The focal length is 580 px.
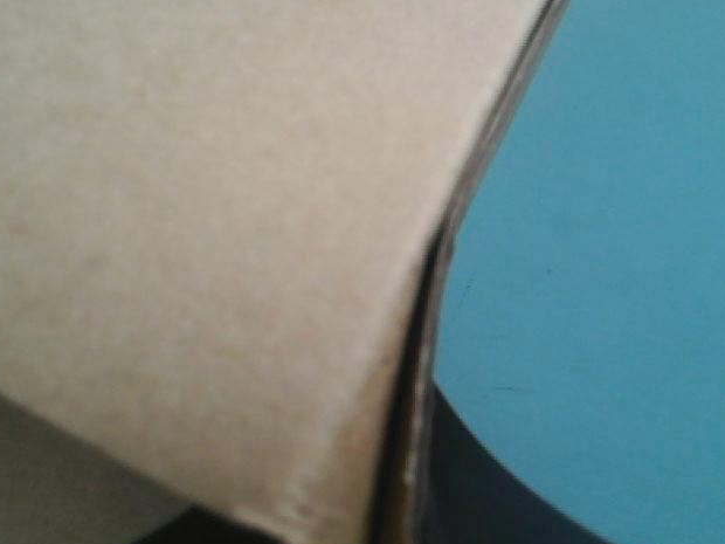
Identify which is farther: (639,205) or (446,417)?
(639,205)

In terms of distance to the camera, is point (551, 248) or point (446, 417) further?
point (551, 248)

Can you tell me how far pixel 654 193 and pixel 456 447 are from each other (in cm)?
22.8

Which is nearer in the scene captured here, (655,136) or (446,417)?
(446,417)

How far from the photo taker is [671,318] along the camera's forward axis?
0.254 metres

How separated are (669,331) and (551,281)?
0.173 ft

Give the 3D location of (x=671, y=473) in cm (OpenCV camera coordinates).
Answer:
(12.3, 8.0, 23.6)

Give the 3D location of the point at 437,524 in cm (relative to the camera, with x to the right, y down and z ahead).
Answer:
(0.9, 2.9, 6.9)

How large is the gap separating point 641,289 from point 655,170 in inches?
2.38

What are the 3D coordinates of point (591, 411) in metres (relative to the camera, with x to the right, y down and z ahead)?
(0.094, 0.057, 0.243)

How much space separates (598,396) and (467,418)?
0.056 metres

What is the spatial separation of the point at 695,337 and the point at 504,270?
8.4 cm

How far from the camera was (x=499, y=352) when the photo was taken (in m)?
0.250

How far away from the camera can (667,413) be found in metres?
0.243

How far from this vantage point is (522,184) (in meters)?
0.272

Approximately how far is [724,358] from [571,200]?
0.092 metres

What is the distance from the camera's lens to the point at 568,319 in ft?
0.832

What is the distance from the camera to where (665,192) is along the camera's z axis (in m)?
0.270

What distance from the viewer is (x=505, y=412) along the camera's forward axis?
0.242 meters

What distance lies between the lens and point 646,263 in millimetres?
261

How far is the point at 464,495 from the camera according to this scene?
0.240 ft
